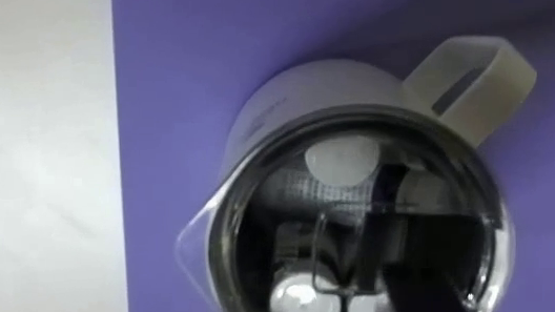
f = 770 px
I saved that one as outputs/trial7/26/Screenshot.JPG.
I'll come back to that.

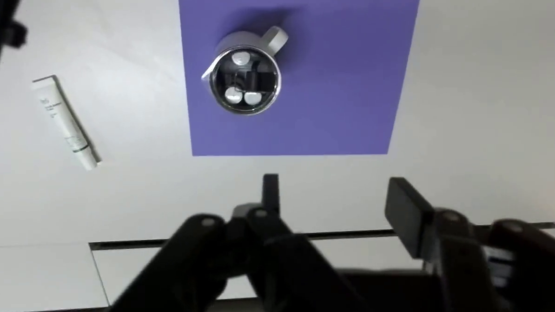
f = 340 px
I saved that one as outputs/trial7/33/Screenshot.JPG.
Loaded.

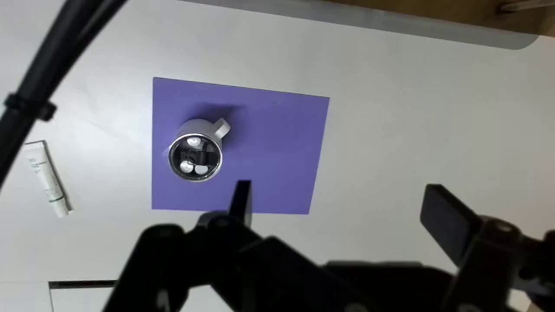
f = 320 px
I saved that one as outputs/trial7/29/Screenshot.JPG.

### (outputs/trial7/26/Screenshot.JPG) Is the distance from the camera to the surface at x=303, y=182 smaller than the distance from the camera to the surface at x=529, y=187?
Yes

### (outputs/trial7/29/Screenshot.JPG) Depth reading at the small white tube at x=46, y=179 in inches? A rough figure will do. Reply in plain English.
22 inches or so.

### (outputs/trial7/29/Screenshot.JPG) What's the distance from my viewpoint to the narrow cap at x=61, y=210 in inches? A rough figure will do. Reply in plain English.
About 23 inches.

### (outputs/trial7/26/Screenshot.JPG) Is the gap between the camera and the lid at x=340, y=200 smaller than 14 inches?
Yes

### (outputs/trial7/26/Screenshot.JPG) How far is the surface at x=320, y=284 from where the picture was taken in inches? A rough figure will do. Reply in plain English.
Approximately 9 inches.

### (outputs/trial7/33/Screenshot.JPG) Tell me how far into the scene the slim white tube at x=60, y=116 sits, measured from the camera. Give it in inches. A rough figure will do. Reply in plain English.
About 19 inches.

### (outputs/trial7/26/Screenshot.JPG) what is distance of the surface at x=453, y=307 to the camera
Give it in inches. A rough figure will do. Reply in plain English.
About 6 inches.

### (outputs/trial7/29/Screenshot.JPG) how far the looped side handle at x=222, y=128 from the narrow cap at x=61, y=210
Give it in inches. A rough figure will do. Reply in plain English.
Roughly 14 inches.

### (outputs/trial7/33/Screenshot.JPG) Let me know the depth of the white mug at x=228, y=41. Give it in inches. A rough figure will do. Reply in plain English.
Depth: 17 inches.

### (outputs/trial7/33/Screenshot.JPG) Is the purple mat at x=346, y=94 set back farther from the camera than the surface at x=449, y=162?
No

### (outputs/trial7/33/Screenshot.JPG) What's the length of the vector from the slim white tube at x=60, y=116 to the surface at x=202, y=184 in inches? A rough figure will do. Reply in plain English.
That's roughly 9 inches.

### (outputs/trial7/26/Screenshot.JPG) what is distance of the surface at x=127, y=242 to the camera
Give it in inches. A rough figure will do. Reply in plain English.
Around 12 inches.

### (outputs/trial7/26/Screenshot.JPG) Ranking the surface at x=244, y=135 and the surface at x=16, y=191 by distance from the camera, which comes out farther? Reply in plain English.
the surface at x=16, y=191

